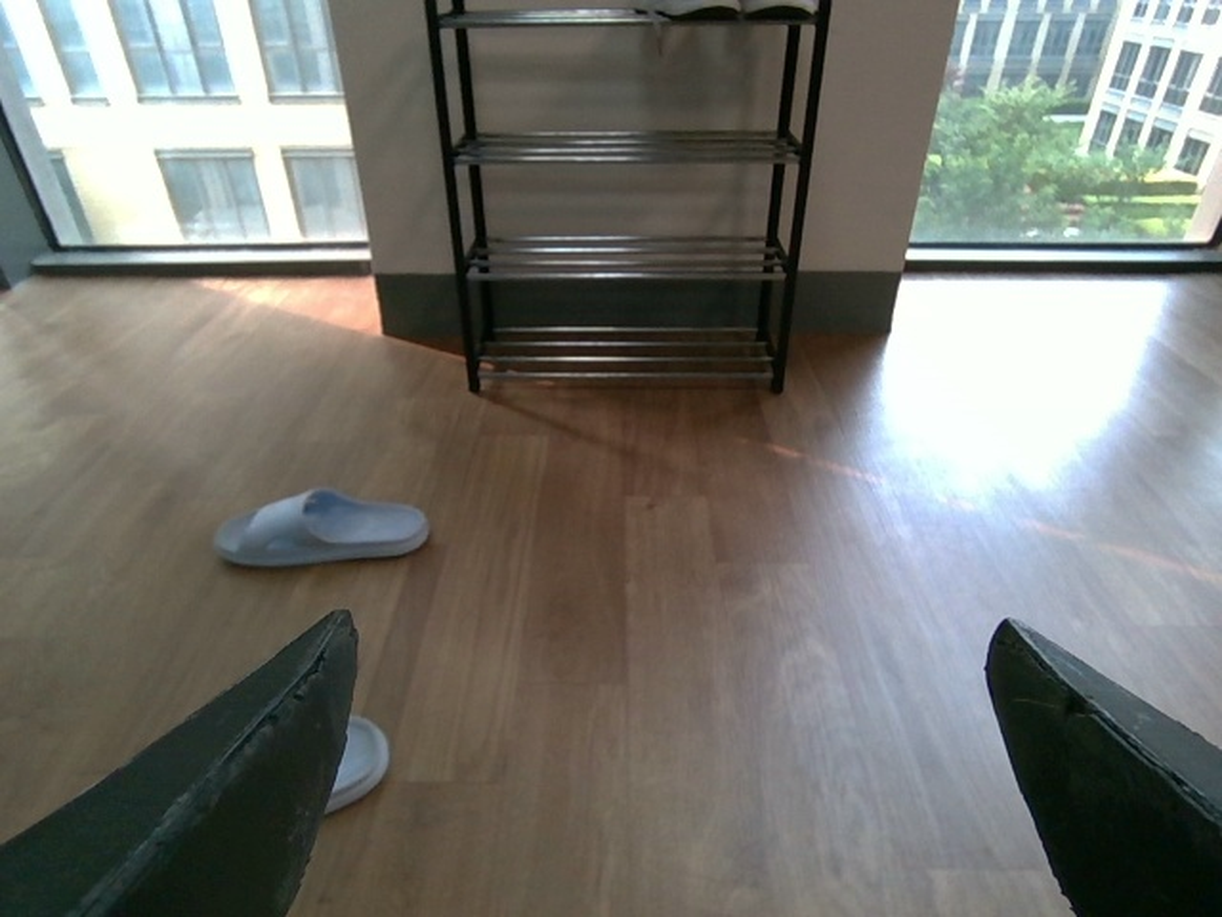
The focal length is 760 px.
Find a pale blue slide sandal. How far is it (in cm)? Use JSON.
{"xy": [316, 526], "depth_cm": 87.4}
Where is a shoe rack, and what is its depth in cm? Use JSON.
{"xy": [749, 352], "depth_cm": 132.8}
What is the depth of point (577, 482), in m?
1.017
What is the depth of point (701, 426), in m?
1.145
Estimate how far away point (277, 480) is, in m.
1.019
